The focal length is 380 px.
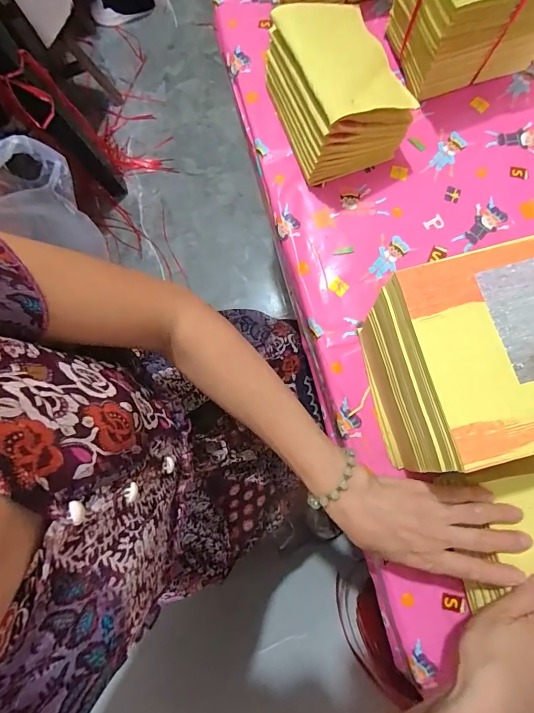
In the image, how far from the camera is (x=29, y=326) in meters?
0.233

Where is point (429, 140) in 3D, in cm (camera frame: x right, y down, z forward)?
(21.1, -28.0, 44.7)

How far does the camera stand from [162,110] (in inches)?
52.31

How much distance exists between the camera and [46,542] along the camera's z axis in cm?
21.0

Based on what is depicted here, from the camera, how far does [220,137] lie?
129.1cm

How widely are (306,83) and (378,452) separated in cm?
40.6

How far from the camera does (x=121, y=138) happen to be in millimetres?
1359

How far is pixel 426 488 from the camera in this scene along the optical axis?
34.8 centimetres

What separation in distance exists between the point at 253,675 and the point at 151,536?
1.542 feet

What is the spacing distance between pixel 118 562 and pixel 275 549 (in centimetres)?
79.2

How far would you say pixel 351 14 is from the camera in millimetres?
394

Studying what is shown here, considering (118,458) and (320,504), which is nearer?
(118,458)

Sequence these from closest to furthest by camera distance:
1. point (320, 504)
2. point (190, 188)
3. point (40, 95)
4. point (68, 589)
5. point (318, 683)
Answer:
1. point (68, 589)
2. point (320, 504)
3. point (318, 683)
4. point (40, 95)
5. point (190, 188)

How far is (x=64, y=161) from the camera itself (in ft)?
2.883

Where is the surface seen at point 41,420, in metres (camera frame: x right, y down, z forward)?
(-0.117, 0.032, 0.213)

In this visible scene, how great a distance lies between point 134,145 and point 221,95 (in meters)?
0.363

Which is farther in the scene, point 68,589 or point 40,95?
point 40,95

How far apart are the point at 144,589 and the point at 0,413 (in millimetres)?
154

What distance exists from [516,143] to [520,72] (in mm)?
102

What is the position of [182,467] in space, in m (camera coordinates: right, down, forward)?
(-0.073, 0.097, 0.355)

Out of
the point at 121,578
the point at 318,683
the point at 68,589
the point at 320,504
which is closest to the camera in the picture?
the point at 68,589

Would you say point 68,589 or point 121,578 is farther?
point 121,578

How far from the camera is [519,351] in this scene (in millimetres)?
271
